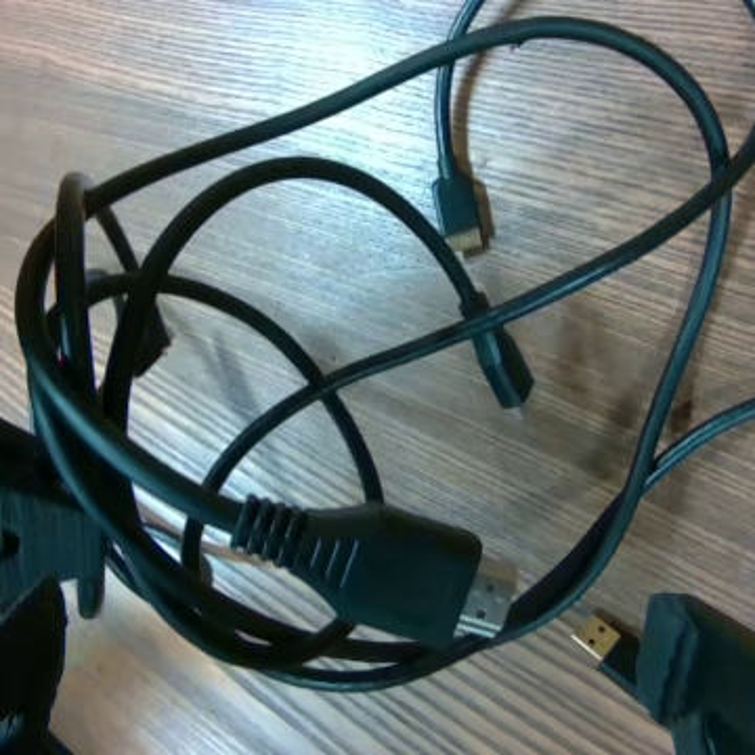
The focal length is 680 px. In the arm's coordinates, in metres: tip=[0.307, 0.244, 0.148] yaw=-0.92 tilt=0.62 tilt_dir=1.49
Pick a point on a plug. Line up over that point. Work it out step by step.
Plug: at (391, 563)
Where the gripper would land: (434, 572)
Gap right in the image ≈ -0.007 m
Gap up in the image ≈ 0.001 m
Image right, in the arm's axes = (cos(yaw), sin(yaw)) = (cos(-0.92), sin(-0.92)) = (0.606, -0.796)
Image up, in the arm's axes = (-sin(yaw), cos(yaw)) = (0.796, 0.606)
Move = gap right × image right + gap up × image up = -0.007 × (0.606, -0.796) + 0.001 × (0.796, 0.606) = (-0.003, 0.006) m
Target = tip + move = (0.307, 0.244) + (-0.003, 0.006) = (0.304, 0.250) m
Distance to move = √((-0.003)² + 0.006²) = 0.007 m
Already lined up (within 0.02 m)? 0.007 < 0.02, so yes
